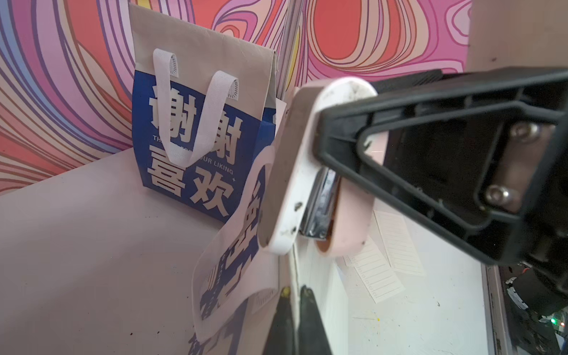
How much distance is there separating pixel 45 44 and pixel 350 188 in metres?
0.49

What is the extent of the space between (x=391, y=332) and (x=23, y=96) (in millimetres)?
622

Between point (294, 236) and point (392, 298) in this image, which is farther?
point (392, 298)

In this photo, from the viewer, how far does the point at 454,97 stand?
75 mm

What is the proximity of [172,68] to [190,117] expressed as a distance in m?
0.06

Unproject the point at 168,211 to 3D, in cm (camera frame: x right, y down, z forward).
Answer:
(-19.5, 5.3, 41.9)

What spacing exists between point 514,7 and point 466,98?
0.07 meters

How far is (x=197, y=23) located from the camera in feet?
1.72

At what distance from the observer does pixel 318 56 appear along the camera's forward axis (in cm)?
76.8

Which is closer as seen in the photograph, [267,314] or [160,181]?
[267,314]

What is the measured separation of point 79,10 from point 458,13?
754 millimetres

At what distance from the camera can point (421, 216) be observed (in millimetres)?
82

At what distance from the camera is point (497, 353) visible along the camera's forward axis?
0.36 metres

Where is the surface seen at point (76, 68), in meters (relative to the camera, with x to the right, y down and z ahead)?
(-0.334, -0.166, 0.394)

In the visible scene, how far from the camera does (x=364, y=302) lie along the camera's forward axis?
14.79 inches

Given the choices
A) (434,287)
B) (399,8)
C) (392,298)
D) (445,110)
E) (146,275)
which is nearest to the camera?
(445,110)

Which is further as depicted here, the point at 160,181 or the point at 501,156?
the point at 160,181

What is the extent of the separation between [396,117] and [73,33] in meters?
0.50

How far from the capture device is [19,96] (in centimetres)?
35.6

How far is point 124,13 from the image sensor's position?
1.345 ft

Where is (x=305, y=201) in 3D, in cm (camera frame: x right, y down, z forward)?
(0.8, 0.8, 8.4)

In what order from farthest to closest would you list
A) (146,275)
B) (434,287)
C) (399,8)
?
(399,8)
(434,287)
(146,275)

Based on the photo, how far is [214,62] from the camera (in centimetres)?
28.7
